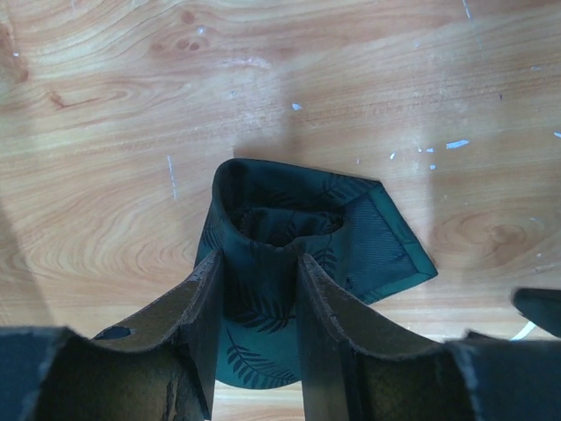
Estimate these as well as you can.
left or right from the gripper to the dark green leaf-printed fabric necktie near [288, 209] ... Right
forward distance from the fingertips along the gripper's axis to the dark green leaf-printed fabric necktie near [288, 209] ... 3.4 centimeters
